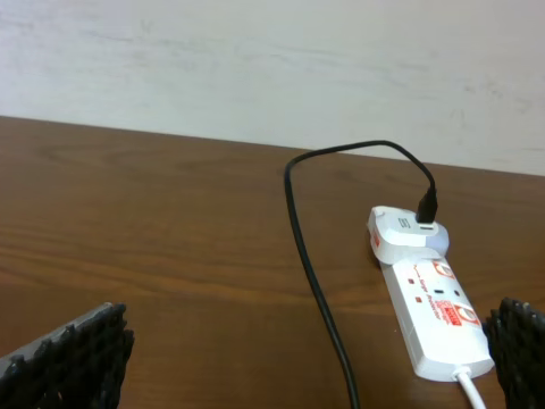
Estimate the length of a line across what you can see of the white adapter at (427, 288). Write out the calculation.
True size: about 17.0 cm
Edges: (400, 209), (460, 382)
Apparent size = sqrt((460 - 400)^2 + (382 - 209)^2) = 183 px
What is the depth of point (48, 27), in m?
0.520
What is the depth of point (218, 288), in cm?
32.9
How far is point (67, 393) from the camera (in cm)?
6.9
